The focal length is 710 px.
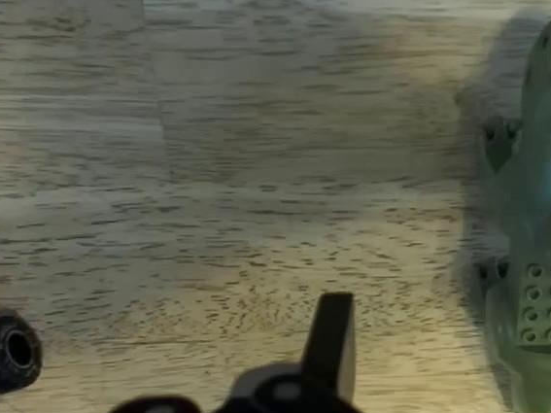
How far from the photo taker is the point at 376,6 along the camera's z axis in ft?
0.75

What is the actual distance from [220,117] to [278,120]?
0.064 ft

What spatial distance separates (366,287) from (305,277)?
24mm

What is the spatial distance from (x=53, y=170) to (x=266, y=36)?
9.0 centimetres

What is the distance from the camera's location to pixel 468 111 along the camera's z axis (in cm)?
23.6

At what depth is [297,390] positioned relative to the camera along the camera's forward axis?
11.5 cm

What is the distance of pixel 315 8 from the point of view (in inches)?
9.08

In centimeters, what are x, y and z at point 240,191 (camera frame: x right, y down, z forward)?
(-1.2, -0.5, 26.3)

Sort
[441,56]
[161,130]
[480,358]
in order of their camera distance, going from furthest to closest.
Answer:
[480,358]
[161,130]
[441,56]

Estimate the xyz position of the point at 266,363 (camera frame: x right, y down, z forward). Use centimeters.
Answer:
(-0.3, 6.4, 29.6)

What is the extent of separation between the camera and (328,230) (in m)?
0.26

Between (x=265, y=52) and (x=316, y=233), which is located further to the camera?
(x=316, y=233)

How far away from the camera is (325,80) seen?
24.0 cm

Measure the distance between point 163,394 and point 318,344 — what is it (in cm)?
19.2

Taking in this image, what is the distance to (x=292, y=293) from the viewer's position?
27.9 centimetres

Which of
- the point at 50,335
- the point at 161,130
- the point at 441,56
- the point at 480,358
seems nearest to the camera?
the point at 441,56

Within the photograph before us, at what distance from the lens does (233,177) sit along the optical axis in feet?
0.85

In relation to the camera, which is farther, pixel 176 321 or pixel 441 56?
pixel 176 321

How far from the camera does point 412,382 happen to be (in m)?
0.29

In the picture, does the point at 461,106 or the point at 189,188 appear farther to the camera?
the point at 189,188

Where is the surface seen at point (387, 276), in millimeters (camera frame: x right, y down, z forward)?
(43, 27, 270)

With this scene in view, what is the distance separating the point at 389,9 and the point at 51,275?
16.1 cm

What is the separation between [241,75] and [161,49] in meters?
0.03
